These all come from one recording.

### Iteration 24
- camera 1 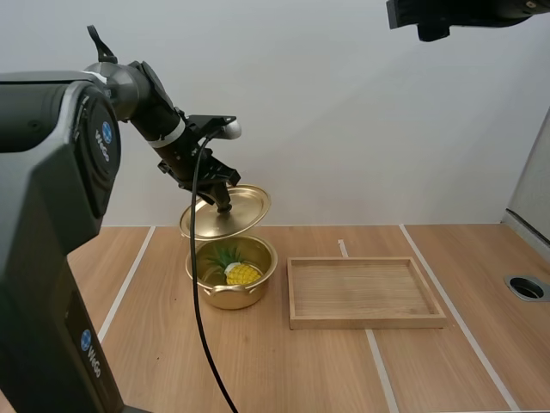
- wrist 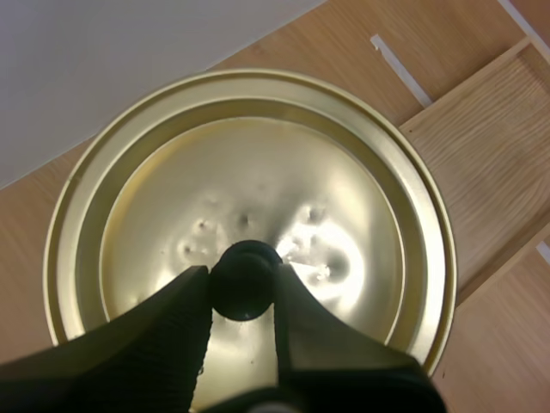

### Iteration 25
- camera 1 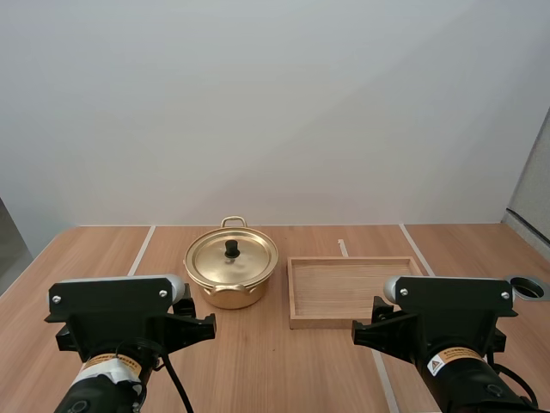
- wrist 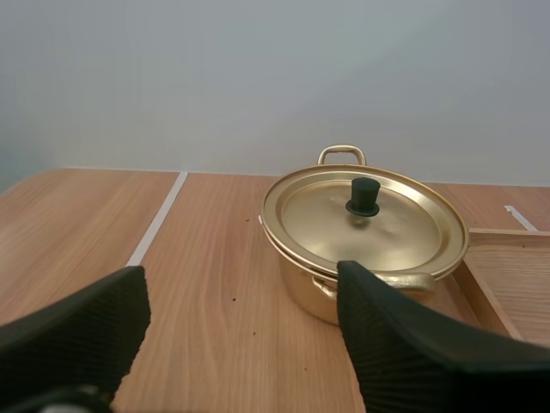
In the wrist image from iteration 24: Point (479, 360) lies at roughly 29.8 cm from the camera.
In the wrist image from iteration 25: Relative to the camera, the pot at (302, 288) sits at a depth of 25.8 cm.
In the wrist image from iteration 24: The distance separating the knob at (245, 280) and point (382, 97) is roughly 27.6 cm.
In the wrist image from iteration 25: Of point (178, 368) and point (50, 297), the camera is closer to point (178, 368).
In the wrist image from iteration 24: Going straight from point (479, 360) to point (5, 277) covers 40.1 cm.
